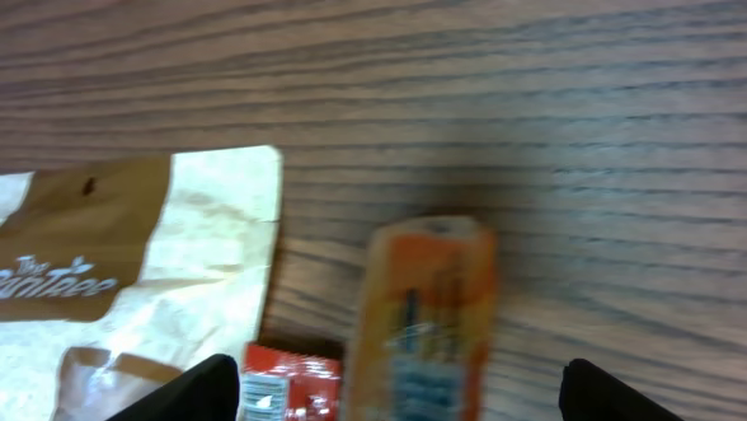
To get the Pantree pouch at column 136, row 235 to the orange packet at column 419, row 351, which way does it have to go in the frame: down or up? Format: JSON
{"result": "down"}
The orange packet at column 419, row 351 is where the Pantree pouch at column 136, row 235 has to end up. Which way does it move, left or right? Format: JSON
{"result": "right"}
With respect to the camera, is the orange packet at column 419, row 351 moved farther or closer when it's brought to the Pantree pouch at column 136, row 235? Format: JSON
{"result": "farther"}
